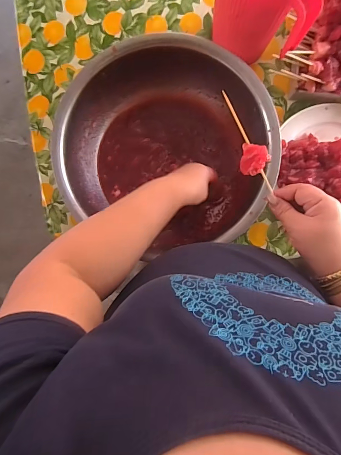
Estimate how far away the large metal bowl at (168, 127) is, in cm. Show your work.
Opposite edges: (51, 149), (281, 149)
Actual span ≈ 41.9 cm
Span in pixels = 281 − 51 = 230 px
Focal length ≈ 320 px
Depth = focal length × actual span / span in pixels = 320 × 41.9 / 230 = 58.3 cm
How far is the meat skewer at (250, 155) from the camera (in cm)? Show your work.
Opposite edges: (222, 90), (273, 198)
Actual span ≈ 16.3 cm
Span in pixels = √((273 − 222)² + (198 − 90)²) = 119 px
Depth = focal length × actual span / span in pixels = 320 × 16.3 / 119 = 43.8 cm
